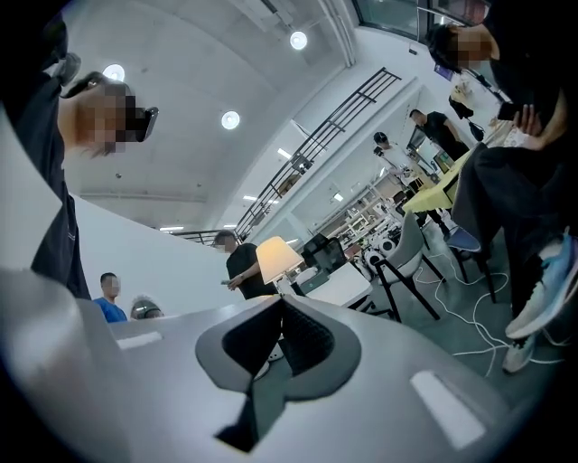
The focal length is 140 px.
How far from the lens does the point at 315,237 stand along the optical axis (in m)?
1.722

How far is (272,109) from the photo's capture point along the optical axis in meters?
3.419

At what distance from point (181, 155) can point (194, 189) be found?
1475 mm

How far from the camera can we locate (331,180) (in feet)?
11.526

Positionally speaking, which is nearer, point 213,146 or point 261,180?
point 213,146

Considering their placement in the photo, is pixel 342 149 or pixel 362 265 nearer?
pixel 362 265

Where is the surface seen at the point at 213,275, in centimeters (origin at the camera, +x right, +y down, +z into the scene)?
(-126.7, 82.4, 218.9)

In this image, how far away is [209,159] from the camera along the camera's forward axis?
3899 mm

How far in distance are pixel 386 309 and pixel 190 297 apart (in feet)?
8.117

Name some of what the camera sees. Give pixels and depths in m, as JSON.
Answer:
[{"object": "chair", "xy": [407, 253], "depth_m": 0.723}, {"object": "glowing lamp", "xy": [278, 257], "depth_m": 0.579}]

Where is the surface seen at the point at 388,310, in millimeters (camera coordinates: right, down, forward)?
(996, 789, 1017)

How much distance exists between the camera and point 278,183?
13.981 ft

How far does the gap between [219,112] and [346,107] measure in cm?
345.8

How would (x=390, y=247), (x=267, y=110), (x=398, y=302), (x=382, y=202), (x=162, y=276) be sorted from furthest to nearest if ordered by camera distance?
(x=267, y=110) → (x=382, y=202) → (x=390, y=247) → (x=162, y=276) → (x=398, y=302)

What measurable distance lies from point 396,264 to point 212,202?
615.5cm

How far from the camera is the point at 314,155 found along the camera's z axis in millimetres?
3519

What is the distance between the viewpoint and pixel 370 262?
7.104 ft

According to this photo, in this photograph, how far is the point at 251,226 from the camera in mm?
5146
